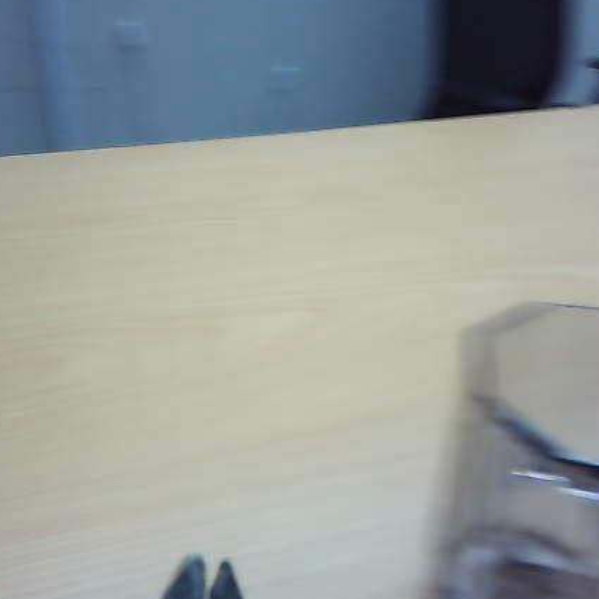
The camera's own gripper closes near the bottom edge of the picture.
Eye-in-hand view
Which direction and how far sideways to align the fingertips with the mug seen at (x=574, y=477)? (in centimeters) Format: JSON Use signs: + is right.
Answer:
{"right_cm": 8.3}
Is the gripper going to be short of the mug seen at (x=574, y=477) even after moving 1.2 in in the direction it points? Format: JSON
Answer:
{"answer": true}
